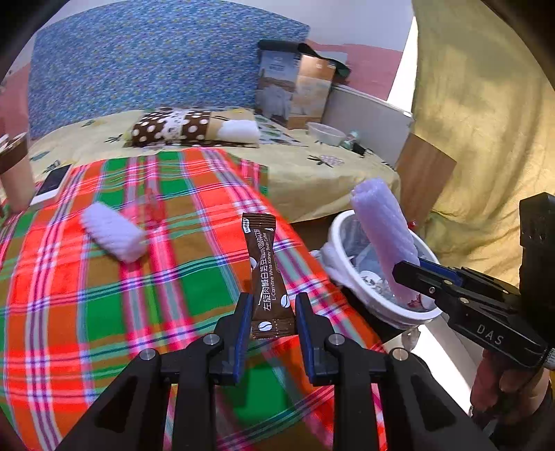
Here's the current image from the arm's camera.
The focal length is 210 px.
What's the as-the-crow-flies distance from the point at x=186, y=144 to the glossy brown coffee sachet at x=267, y=274, in cm? Just the number.

70.0

10 centimetres — is the point at x=135, y=241 closer than that to the camera? True or false?

False.

the depth at the glossy brown coffee sachet at x=267, y=274, in cm? Just the number.

13.1

Give me the range from the camera to the point at x=276, y=161. In cm, please. Just the number.

67.8

